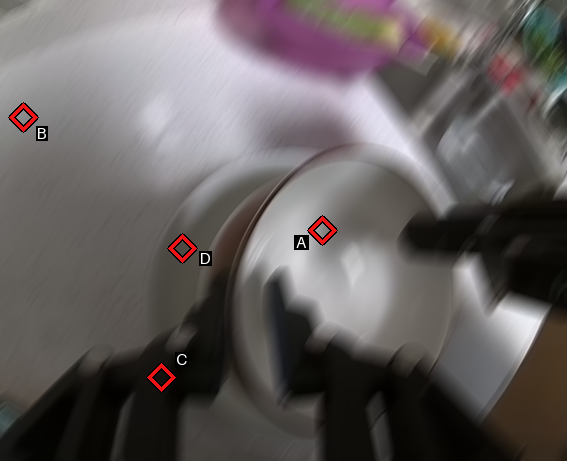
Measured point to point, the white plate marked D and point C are 74 mm apart.
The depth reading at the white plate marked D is 126 mm.
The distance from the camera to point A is 145 mm.
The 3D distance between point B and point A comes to 269 mm.
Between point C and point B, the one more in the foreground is point C.
